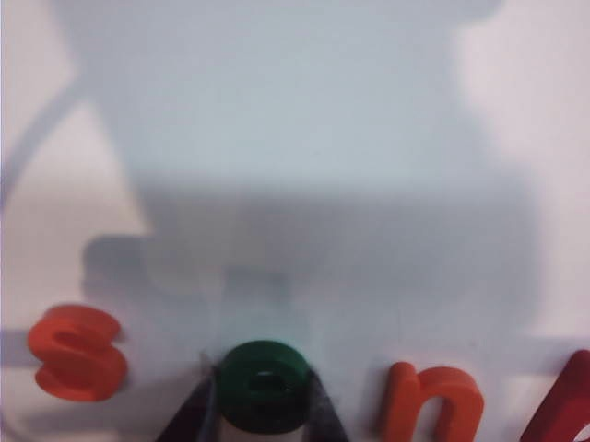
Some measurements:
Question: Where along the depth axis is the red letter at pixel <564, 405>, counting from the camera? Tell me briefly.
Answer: Roughly 10.1 centimetres.

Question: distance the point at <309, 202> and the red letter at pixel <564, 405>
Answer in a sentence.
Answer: It comes to 8.0 centimetres.

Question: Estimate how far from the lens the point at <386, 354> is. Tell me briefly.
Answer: Depth: 10.1 centimetres.

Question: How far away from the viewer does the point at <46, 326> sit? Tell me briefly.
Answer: Approximately 9.4 centimetres.

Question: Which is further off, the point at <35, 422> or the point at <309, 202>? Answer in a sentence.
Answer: The point at <35, 422> is further away.

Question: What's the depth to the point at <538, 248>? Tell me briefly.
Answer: 9.1 centimetres, roughly.

